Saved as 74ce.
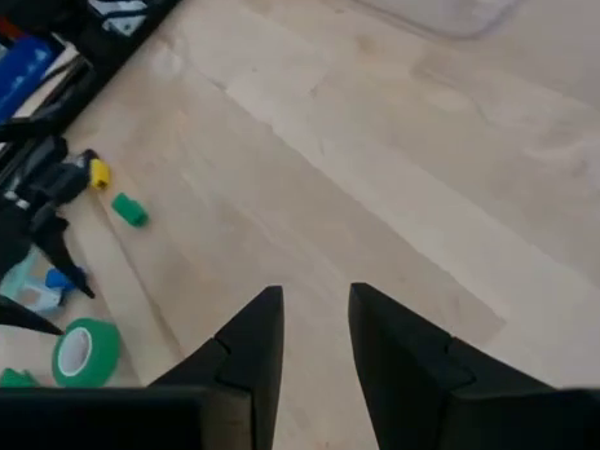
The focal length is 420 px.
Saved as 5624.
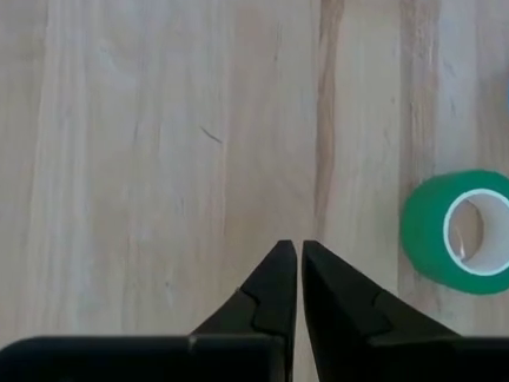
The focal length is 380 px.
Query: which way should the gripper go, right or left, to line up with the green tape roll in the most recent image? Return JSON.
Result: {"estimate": "right"}
